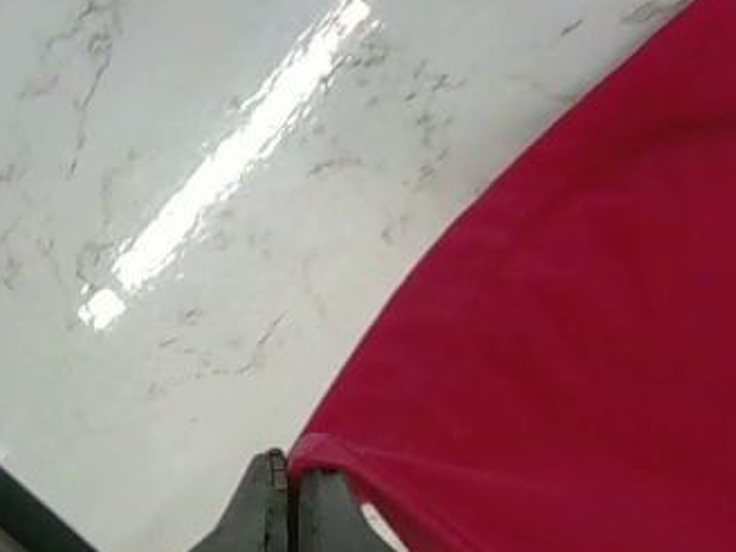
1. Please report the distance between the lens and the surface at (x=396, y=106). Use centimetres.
Roughly 29.1 cm.
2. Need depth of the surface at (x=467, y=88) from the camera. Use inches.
It's roughly 11.3 in from the lens.
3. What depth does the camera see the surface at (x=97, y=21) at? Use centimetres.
Maybe 29.1 cm.
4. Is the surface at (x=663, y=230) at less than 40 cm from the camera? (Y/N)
Y
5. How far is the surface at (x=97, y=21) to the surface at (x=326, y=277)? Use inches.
They're about 4.4 in apart.
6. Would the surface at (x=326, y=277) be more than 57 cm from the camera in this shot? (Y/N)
N
